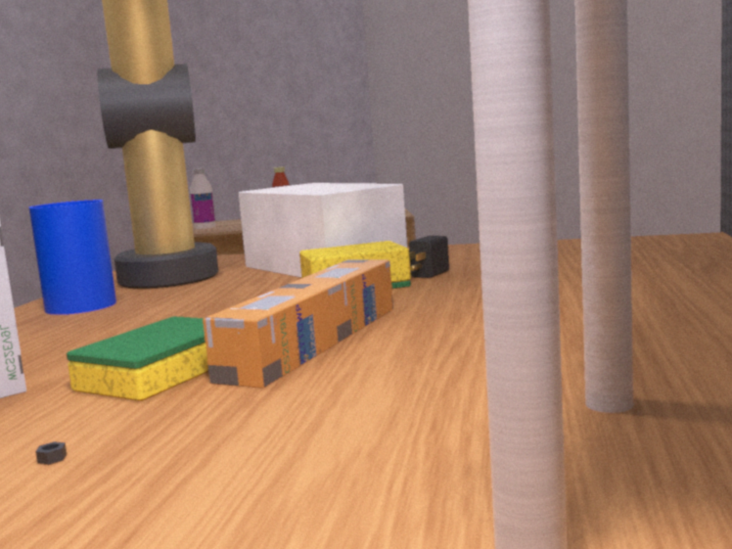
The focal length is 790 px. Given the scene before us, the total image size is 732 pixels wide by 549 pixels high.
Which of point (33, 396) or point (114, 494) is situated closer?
point (114, 494)

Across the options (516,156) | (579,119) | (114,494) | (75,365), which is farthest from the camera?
(75,365)

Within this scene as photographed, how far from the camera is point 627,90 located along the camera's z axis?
0.380 meters

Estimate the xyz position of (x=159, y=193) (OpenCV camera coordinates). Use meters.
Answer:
(-0.227, -0.089, 0.859)

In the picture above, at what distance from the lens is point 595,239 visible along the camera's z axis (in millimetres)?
390

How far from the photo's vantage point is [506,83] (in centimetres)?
23.0

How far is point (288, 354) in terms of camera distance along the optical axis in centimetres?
51.0

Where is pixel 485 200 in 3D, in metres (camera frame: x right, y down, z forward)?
(0.037, -0.023, 0.241)

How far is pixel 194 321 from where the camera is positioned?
563mm

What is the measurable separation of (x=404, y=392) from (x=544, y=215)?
23.8 cm

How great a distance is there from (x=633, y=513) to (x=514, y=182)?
148 mm

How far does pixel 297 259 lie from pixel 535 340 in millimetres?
625

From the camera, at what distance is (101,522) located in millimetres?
326

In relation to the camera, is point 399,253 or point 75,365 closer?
point 75,365

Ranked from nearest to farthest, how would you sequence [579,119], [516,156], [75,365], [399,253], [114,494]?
[516,156] < [114,494] < [579,119] < [75,365] < [399,253]

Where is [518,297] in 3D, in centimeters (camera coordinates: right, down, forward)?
(4.7, 0.7, 24.1)

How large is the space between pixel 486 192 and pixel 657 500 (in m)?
0.154

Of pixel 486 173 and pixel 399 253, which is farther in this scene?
pixel 399 253

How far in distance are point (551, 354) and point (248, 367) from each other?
0.904 ft

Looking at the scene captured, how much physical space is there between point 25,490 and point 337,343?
25.7cm

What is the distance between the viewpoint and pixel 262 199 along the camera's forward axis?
89.4cm

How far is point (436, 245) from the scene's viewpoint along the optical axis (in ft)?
2.617

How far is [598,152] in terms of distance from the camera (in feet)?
1.251
